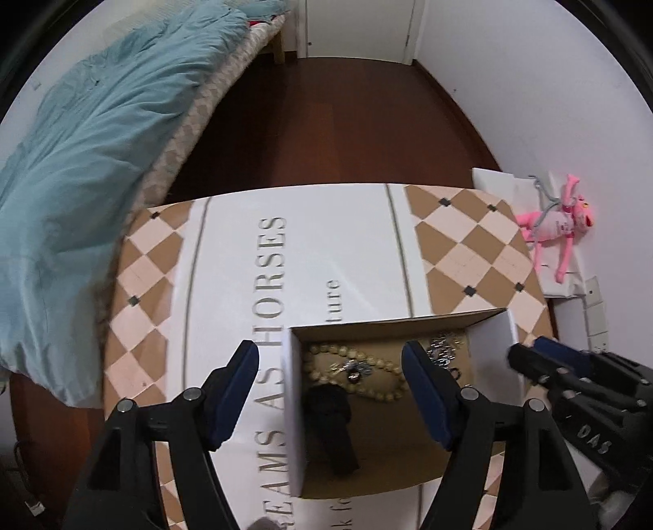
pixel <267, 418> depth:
7.7 inches
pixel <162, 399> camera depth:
7.5 inches
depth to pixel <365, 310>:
9.3 inches
